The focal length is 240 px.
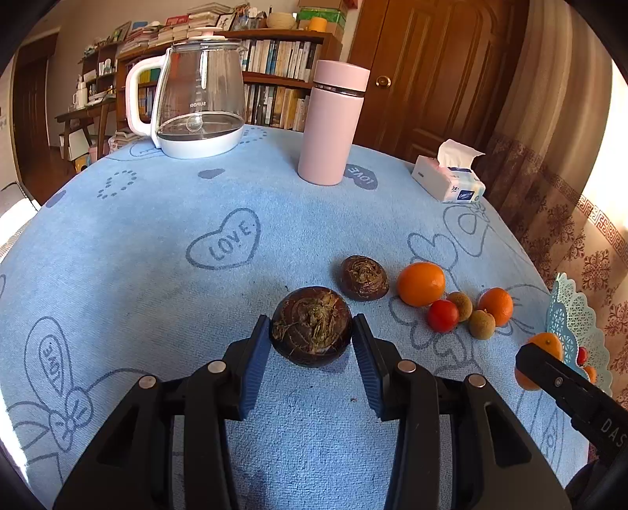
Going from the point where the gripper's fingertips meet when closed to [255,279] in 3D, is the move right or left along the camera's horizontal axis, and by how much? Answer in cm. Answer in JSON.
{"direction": "left", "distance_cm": 4.3}

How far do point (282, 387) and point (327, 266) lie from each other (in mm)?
109

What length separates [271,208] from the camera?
24.3 centimetres

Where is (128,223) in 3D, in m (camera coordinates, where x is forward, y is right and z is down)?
(0.186, -0.181, -0.035)

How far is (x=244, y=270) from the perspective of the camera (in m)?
0.18

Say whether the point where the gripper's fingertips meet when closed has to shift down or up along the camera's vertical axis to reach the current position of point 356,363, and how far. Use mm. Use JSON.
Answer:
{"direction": "down", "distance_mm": 35}

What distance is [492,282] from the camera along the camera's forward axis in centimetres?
23.6

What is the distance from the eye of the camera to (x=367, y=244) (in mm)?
234

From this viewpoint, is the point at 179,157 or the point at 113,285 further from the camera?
the point at 179,157

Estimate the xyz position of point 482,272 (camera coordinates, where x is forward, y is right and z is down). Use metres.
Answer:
(0.246, 0.212, 0.017)

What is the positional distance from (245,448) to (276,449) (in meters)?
0.02

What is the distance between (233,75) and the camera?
27.1cm

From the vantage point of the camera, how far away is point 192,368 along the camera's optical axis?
0.400 ft

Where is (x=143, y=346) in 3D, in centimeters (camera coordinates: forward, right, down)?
(12.1, -10.9, 5.7)

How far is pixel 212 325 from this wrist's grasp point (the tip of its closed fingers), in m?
0.07

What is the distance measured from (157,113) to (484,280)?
1.661 ft

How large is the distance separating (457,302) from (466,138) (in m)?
1.22

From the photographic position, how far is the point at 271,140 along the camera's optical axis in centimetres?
38.6

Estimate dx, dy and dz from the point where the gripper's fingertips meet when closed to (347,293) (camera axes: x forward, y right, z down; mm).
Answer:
(53, 27, -8)

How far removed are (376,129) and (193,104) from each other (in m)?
1.07

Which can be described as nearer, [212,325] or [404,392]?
[404,392]

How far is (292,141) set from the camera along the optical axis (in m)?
0.40

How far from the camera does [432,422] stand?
0.161ft

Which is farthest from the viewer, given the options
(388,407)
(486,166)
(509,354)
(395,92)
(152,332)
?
(395,92)

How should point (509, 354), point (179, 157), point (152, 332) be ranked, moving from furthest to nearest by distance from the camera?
point (179, 157) > point (509, 354) > point (152, 332)

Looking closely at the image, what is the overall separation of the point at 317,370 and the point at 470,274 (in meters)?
0.21

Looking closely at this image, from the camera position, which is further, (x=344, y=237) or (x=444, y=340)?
(x=344, y=237)
